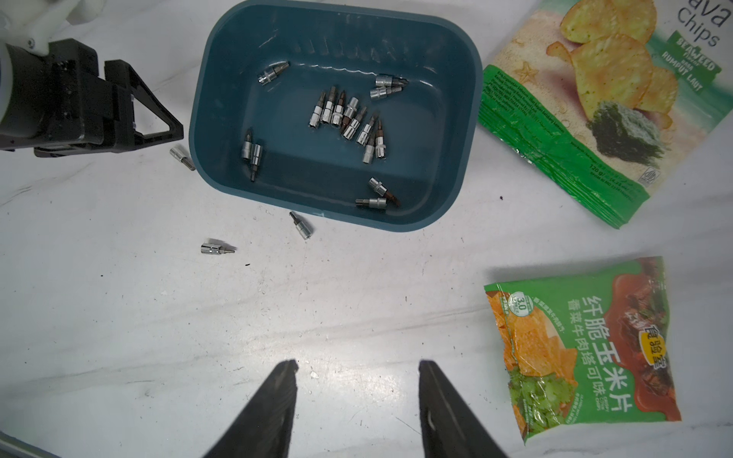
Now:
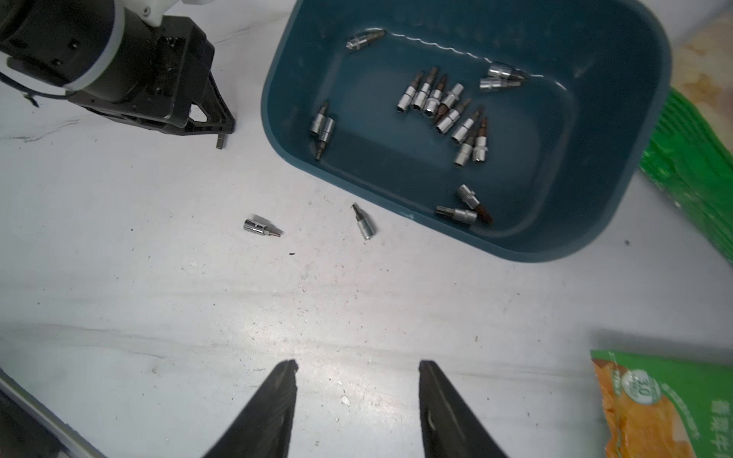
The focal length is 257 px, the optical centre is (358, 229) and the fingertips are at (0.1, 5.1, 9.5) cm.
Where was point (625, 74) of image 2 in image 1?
[459, 74]
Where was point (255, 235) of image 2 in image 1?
[213, 256]
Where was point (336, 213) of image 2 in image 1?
[278, 222]
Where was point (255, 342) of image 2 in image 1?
[231, 346]
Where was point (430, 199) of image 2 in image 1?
[350, 194]
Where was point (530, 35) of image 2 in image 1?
[396, 52]
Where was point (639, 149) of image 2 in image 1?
[472, 124]
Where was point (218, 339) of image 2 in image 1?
[199, 352]
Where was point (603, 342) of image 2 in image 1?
[496, 278]
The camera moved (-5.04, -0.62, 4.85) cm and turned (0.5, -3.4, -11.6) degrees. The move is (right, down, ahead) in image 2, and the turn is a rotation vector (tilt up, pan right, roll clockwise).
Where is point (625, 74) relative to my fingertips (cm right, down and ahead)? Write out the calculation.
Match in image 1: (459, 74)
Lens distortion: small
Corrected for the turn = (459, 74) rotated by (-0.5, 3.4, 11.6) degrees = (506, 98)
Disparity in x = 506 - 625 = -119 px
Pixels from centre = 506 - 358 = 148 px
Depth = (focal length * move right - pixels from centre * move ahead) / disparity = (257 * (-5.04) - 148 * 4.85) / (-119) = (-1295.28 - 717.8) / (-119) = -2013.08 / (-119) = 16.9 cm
Right of the camera: about 17.6 cm
Down from the camera: about -9.5 cm
From the fingertips = (right, down, depth) - fingertips = (17.6, -9.5, 16.9) - (0.1, 5.1, 9.5) = (17.5, -14.6, 7.4) cm
Between the fingers? no
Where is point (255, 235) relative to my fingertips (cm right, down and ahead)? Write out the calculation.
Match in image 1: (213, 256)
Lens distortion: small
Corrected for the turn = (213, 256) rotated by (-0.5, 3.4, 11.6) degrees = (230, 230)
Disparity in x = 230 - 255 = -25 px
Pixels from centre = 230 - 358 = -128 px
Depth = (focal length * move right - pixels from centre * move ahead) / disparity = (257 * (-5.04) - (-128) * 4.85) / (-25) = (-1295.28 - (-620.8)) / (-25) = -674.48 / (-25) = 27.0 cm
Right of the camera = (x - centre x) * depth / focal length = (255 - 358) * 27.0 / 257 = -10.8 cm
Down from the camera = (y - centre y) * depth / focal length = (235 - 229) * 27.0 / 257 = 0.6 cm
From the fingertips = (right, down, depth) - fingertips = (-10.8, 0.6, 27.0) - (0.1, 5.1, 9.5) = (-10.9, -4.5, 17.5) cm
Between the fingers? no
